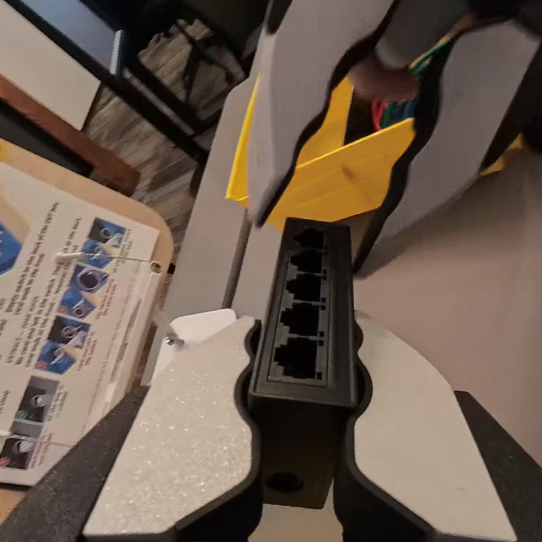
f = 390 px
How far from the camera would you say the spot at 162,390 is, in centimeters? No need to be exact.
9 cm
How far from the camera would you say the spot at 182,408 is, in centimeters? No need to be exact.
8 cm
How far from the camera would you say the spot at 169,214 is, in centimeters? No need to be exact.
265 cm
